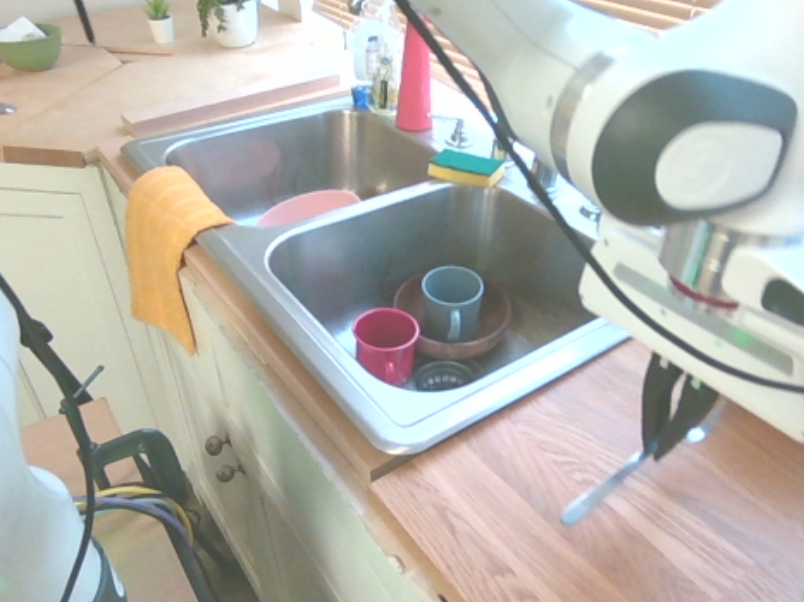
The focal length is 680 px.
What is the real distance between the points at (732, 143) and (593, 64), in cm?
8.2
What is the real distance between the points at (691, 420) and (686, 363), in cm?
5.6
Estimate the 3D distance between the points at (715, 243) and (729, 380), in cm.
10.4
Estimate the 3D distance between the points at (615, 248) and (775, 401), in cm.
14.8
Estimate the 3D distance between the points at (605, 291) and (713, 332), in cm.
9.2
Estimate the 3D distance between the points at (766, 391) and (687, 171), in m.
0.177
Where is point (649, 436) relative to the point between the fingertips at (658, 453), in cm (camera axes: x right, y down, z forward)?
-1.1, -1.6, -1.3
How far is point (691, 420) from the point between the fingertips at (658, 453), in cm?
5.3
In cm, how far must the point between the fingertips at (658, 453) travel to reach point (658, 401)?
5.6
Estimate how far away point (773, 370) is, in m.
0.423
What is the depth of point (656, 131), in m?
0.325
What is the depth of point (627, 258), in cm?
49.6
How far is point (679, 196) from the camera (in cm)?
34.4
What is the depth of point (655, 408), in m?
0.522
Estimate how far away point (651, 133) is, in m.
0.326
